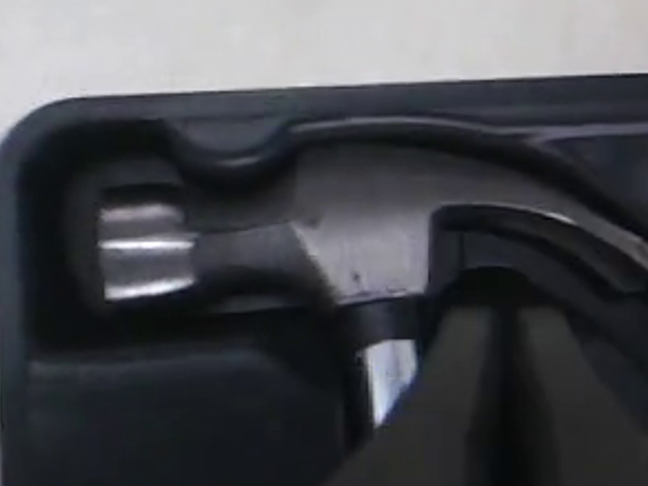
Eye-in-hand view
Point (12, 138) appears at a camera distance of 0.19 m.
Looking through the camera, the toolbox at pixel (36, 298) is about 0.19 m away.
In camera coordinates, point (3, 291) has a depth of 0.19 m.
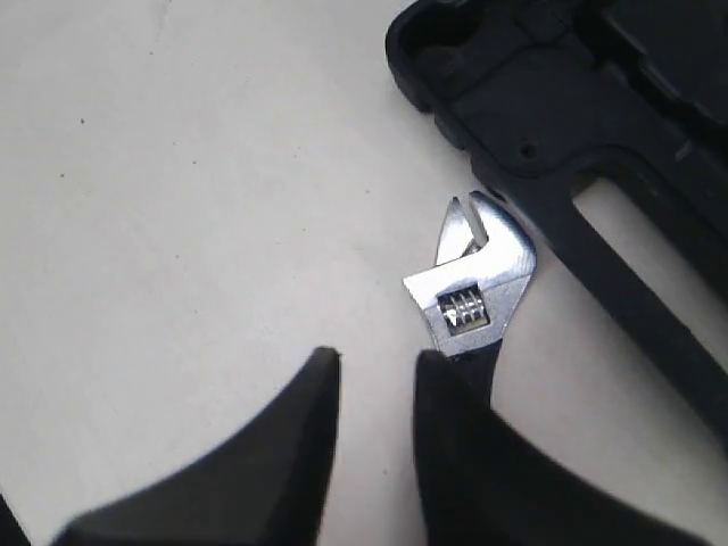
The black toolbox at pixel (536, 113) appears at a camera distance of 0.21 m.
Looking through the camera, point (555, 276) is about 0.21 m away.
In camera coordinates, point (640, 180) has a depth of 0.20 m.
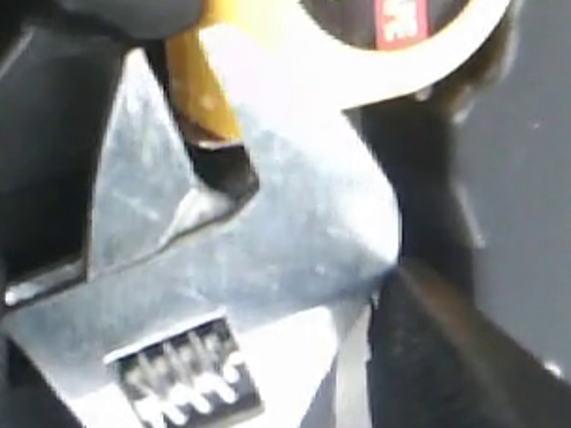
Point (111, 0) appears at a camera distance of 0.12 m.
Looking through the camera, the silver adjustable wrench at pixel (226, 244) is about 0.12 m away.
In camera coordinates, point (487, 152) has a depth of 0.16 m.
